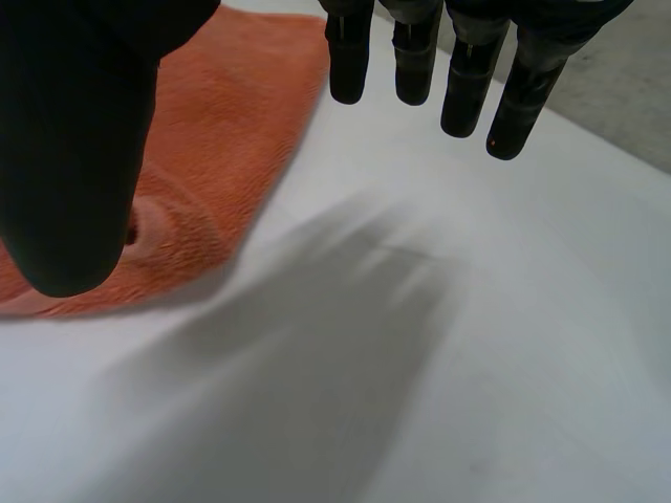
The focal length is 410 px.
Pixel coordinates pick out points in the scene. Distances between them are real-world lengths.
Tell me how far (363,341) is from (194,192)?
0.118 metres

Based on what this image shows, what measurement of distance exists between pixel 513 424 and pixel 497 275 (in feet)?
0.326

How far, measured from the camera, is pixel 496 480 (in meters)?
0.160

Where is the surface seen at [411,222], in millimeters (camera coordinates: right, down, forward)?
(51, -16, 267)

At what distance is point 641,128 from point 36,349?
0.700 meters

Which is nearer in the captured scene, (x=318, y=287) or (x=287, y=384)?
(x=287, y=384)

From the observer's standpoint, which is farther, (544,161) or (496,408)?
(544,161)

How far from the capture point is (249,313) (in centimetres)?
18.0

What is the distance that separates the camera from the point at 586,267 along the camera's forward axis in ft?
0.974

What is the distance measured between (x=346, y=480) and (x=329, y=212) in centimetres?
14.7

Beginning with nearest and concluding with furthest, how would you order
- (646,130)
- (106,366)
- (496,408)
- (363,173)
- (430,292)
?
1. (106,366)
2. (496,408)
3. (430,292)
4. (363,173)
5. (646,130)

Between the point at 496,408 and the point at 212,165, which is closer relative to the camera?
the point at 496,408

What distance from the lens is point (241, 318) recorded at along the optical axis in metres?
0.177

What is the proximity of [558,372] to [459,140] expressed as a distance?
0.796 ft

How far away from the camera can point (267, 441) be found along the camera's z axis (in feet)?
0.474

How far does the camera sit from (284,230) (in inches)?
8.83

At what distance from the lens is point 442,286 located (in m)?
0.232

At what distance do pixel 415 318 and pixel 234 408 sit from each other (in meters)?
0.101

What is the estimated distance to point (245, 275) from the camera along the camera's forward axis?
0.635 feet

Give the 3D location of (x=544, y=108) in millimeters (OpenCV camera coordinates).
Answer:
(317, -208, 611)

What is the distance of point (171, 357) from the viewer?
0.506 ft

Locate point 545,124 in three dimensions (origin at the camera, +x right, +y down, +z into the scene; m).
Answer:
(0.283, -0.164, 0.543)

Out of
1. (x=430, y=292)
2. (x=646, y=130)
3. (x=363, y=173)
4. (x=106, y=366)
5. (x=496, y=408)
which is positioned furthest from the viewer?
(x=646, y=130)
